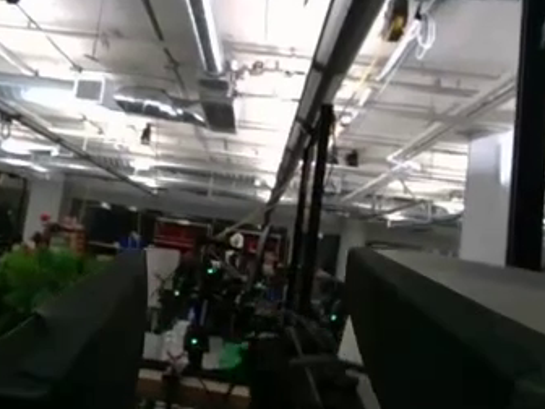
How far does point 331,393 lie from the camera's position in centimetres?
58.5

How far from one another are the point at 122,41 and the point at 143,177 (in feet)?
6.063

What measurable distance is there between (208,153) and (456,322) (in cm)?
569.4

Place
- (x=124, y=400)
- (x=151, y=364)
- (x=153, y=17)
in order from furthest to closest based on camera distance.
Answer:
(x=153, y=17)
(x=151, y=364)
(x=124, y=400)

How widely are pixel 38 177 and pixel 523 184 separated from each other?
5615 mm

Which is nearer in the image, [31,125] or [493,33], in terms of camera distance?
[493,33]

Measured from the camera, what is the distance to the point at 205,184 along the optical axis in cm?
579.4

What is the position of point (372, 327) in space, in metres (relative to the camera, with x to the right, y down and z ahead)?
(0.017, 0.021, 0.095)

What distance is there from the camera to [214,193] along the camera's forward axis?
5793 millimetres

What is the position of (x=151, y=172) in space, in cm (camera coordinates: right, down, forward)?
(-134.7, -35.1, 570.7)

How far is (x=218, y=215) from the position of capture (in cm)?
574.0

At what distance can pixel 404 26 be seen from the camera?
336.2cm

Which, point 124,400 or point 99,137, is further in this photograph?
point 99,137

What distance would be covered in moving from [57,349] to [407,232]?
603.5 cm

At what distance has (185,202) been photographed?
5735mm

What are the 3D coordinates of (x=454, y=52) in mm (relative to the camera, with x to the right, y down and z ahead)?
(1374, -1160, 4148)

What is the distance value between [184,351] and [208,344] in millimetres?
103

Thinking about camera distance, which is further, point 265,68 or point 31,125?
point 31,125

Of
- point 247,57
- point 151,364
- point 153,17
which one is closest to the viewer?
point 151,364

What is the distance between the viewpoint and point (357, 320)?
101 millimetres

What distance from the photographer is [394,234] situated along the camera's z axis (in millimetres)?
5899

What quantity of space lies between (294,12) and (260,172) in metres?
2.430

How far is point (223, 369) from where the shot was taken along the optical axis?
194.9 cm
